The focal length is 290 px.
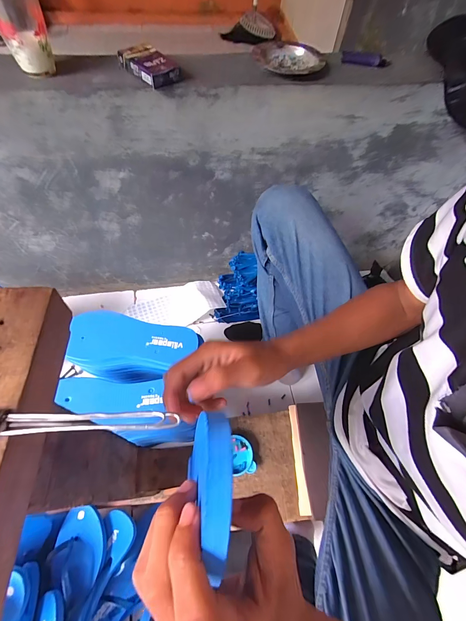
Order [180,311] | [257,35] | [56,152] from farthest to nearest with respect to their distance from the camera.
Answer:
[257,35] → [180,311] → [56,152]

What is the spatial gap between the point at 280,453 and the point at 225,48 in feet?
6.682

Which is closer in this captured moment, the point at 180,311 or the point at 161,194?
the point at 161,194

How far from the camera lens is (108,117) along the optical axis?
18.84 inches

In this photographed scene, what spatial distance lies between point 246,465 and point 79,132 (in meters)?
0.667

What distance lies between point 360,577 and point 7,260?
0.885 m

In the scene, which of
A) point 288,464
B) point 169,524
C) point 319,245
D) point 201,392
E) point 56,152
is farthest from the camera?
point 288,464

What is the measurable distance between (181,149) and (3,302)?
44.5 centimetres

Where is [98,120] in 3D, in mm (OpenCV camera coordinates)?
(-220, -310, 480)

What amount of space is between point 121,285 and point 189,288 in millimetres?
198

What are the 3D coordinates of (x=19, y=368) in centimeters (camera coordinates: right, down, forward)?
(-13.8, 3.7, 18.9)

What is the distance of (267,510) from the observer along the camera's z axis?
7.15 inches

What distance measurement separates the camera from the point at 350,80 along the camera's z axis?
0.484 metres

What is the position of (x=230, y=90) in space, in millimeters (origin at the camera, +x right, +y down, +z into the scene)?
(-4, -350, 466)

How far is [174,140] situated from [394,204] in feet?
1.761

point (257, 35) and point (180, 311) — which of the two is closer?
point (180, 311)

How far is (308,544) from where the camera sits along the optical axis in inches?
19.69

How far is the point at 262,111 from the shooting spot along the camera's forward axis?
505 millimetres

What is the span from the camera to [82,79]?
17.42 inches

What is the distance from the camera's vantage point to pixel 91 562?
1.662ft

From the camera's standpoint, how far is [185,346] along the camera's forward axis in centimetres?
51.0

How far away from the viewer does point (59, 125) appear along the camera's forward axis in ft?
1.554

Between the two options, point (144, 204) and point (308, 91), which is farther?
point (144, 204)
